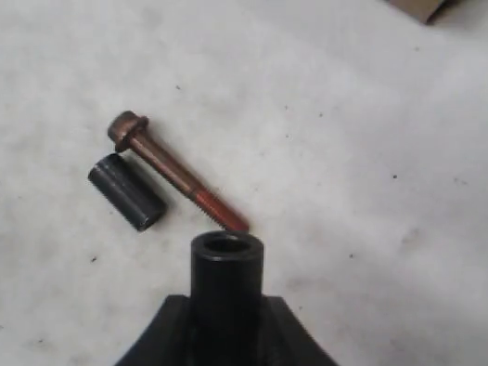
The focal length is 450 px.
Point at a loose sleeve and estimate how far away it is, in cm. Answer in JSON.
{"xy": [126, 192], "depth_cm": 18.7}
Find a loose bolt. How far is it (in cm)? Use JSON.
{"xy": [175, 181], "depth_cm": 18.7}
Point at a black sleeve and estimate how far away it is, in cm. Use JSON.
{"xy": [226, 297], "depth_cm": 10.5}
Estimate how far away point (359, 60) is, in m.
0.177
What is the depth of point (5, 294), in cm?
21.6
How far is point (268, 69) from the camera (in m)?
0.183
